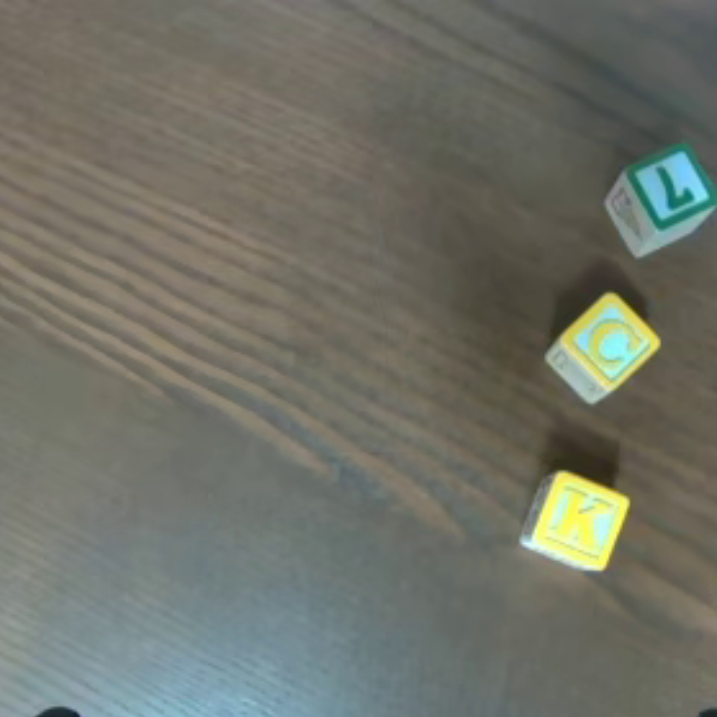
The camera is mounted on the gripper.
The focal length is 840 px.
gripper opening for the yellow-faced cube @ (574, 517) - 3 centimetres
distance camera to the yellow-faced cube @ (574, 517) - 32 centimetres
